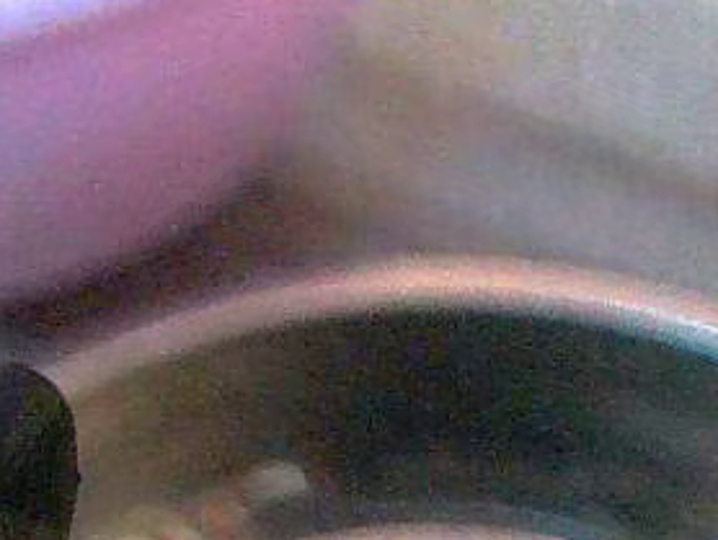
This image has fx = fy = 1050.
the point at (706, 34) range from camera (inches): 7.8
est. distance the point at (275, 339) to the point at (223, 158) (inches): 1.3
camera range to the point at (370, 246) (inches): 6.3
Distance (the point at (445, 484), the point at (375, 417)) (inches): 0.4
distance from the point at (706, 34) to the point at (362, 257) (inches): 3.4
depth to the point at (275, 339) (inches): 4.5
